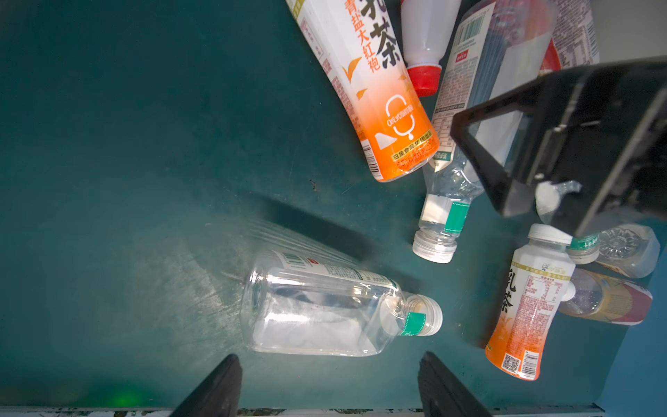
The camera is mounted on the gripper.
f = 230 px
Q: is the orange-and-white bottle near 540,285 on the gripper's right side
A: Yes.
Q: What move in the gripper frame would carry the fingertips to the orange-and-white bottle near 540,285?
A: Right by 25.8 cm, down by 10.1 cm, forward by 15.6 cm.
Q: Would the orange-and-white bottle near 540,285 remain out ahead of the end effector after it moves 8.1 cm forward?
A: Yes.
